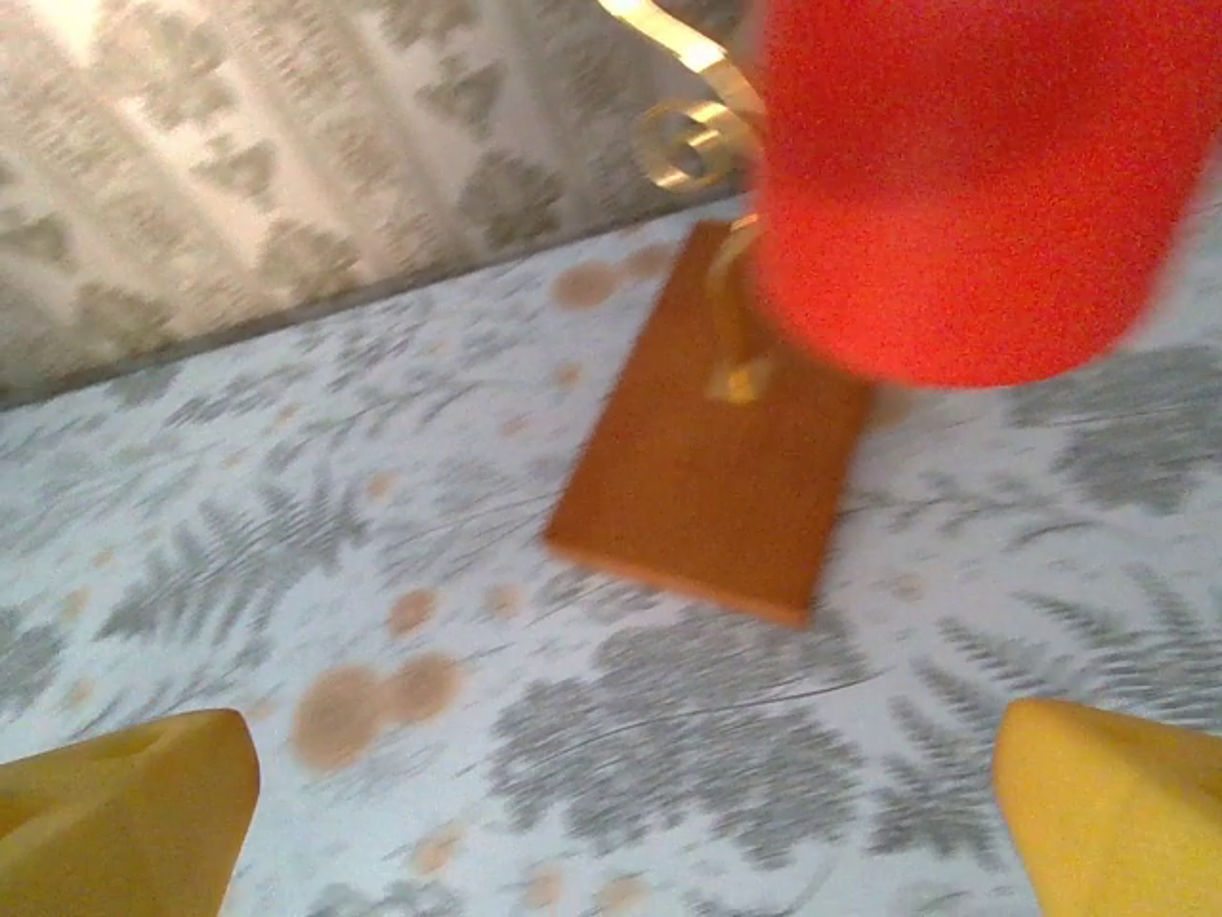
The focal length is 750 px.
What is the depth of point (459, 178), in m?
0.45
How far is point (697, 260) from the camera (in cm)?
40.8
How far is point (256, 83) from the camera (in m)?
0.39
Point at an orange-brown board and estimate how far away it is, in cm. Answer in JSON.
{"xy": [707, 497], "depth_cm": 32.6}
